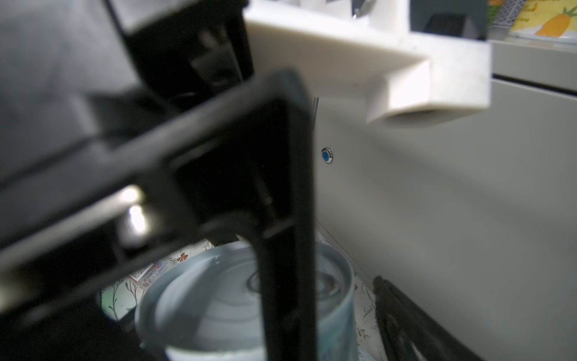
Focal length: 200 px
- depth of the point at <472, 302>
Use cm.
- Approximately 22.2 cm.
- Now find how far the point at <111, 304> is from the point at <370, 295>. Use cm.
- Somewhere around 42.5 cm.
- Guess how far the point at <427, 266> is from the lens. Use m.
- It's roughly 0.254 m from the lens.
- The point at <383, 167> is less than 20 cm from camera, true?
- No.
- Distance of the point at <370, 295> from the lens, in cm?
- Looks like 35.1 cm.
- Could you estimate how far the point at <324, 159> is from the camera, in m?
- About 0.363 m from the camera.
